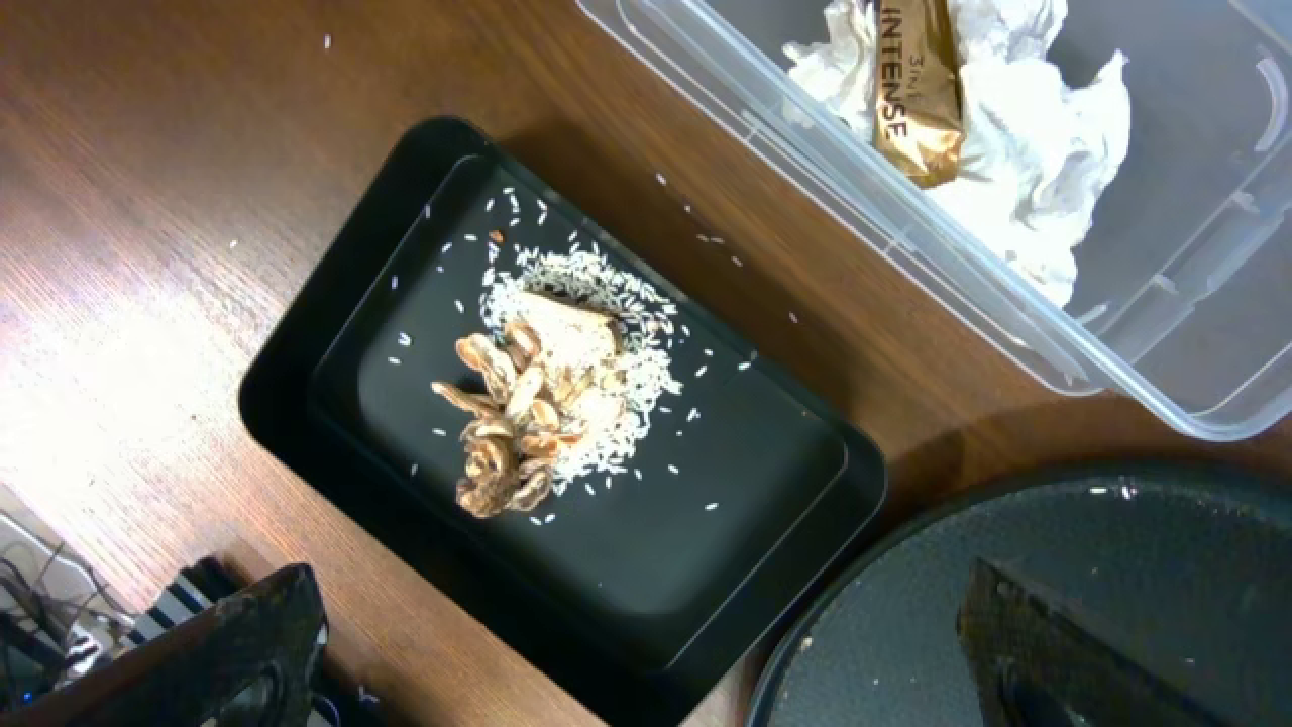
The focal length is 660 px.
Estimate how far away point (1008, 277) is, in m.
0.215
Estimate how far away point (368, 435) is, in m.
0.353
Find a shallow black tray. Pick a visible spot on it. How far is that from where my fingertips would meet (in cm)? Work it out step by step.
Where the fingertips would meet: pixel (641, 597), depth ~ 9.5 cm
Shallow black tray: pixel (630, 592), depth ~ 34.7 cm
Forward = object depth - fingertip depth = 34.7 - 9.5 = 25.2 cm
Right of the fingertips ~ -0.8 cm
Down from the fingertips ~ 8.6 cm
Total distance = sqrt(forward**2 + right**2 + down**2) = sqrt(25.2**2 + (-0.8)**2 + 8.6**2) = 26.6 cm
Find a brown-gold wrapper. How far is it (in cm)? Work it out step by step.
Pixel: (917, 69)
Edges: (877, 93), (959, 93)
Apparent span = 959 - 877 = 82 px
Physical span ~ 3.5 cm
Depth = focal length * physical span / apparent span = 660 * 3.5 / 82 = 28.2 cm
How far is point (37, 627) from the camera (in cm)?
38.5
